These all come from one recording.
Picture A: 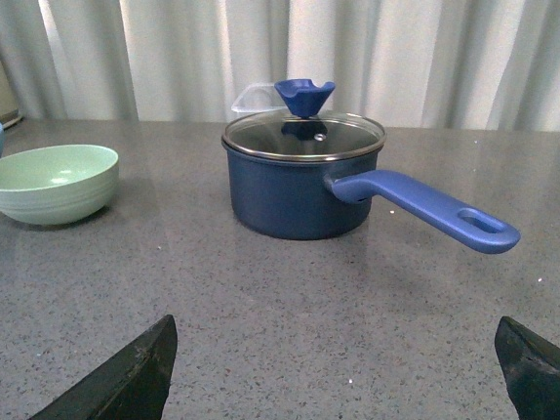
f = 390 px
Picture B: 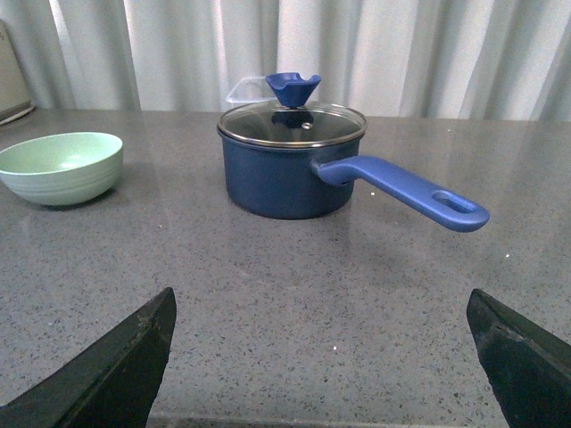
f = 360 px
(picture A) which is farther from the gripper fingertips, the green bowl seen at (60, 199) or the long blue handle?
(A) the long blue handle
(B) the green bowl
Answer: B
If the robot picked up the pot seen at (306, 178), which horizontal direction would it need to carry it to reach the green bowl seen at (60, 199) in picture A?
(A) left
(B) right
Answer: A
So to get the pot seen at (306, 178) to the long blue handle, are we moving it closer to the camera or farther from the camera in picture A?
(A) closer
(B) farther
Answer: A
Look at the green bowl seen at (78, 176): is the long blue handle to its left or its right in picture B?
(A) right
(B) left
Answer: A
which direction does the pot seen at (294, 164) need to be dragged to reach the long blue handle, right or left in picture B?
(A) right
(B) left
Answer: A
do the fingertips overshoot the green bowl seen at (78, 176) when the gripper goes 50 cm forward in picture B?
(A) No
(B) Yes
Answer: B
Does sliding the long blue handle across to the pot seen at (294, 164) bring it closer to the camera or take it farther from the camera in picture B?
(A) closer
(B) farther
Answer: B
